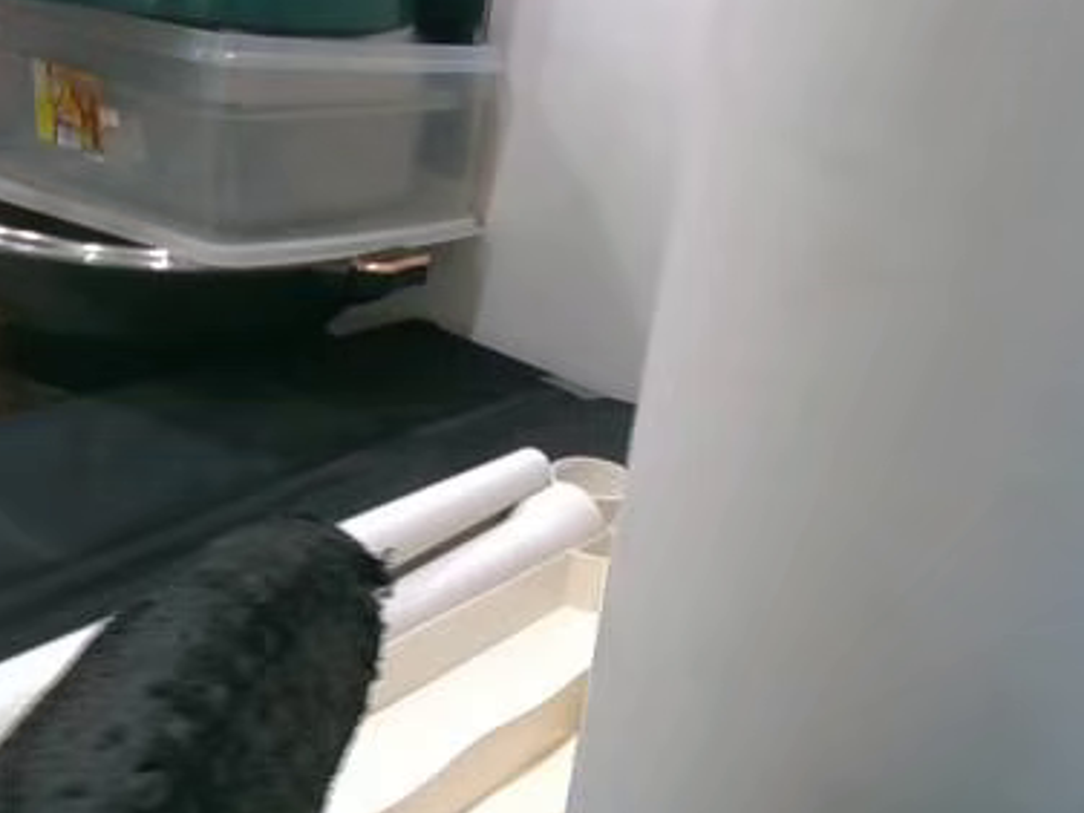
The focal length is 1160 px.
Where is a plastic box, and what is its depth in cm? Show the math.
Pixel: (234, 148)
Endpoints: (191, 258), (219, 32)
Size in pixels = sqrt((219 - 191)^2 + (258 - 32)^2) = 228 px
Actual size: about 13.3 cm
Depth = focal length * actual size / size in pixels = 1160 * 13.3 / 228 = 67.7 cm
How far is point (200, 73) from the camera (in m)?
0.672
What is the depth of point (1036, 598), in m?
0.062
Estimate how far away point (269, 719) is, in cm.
7.3
